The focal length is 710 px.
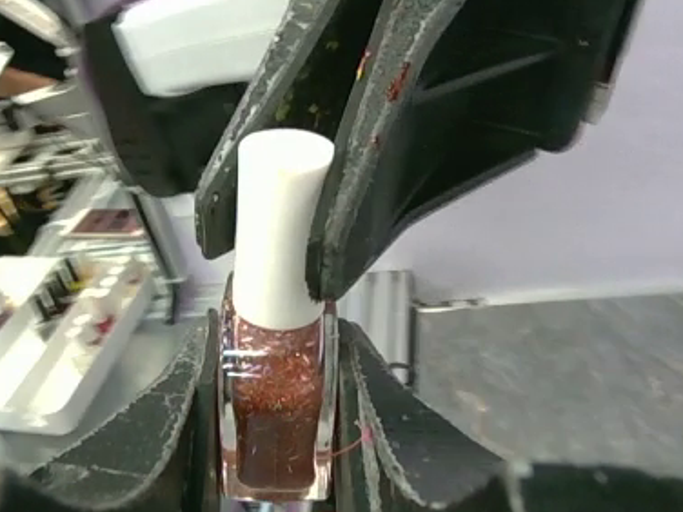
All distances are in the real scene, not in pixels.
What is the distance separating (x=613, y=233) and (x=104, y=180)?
832 mm

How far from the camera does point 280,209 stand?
108 millimetres

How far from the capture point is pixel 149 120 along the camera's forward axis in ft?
1.45

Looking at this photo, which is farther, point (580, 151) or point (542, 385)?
point (580, 151)

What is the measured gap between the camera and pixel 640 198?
2.624ft

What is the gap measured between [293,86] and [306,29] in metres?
0.01

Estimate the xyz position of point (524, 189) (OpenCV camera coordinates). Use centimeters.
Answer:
(20.2, -7.4, 80.5)

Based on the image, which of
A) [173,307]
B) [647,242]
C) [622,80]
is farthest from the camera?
[173,307]

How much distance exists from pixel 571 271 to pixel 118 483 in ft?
2.79

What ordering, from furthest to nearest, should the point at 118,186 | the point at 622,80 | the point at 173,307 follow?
the point at 118,186, the point at 173,307, the point at 622,80

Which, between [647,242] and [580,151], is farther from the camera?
[647,242]

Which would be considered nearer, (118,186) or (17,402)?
(17,402)

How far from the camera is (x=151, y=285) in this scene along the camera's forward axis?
91.8cm

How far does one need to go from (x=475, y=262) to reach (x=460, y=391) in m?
0.20

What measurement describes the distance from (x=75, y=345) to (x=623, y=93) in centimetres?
65.7

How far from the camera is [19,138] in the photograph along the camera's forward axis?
137.6 centimetres

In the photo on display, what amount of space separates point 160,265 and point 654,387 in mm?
572

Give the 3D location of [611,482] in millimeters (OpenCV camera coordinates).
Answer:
(13, 11, 35)

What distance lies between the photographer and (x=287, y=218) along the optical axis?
0.359ft

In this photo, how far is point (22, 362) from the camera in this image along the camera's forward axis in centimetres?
85.1

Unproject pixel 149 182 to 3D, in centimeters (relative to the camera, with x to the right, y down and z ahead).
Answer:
(-13.0, -5.0, 47.1)

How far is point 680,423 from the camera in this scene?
657 millimetres

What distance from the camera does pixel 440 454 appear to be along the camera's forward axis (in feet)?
0.28
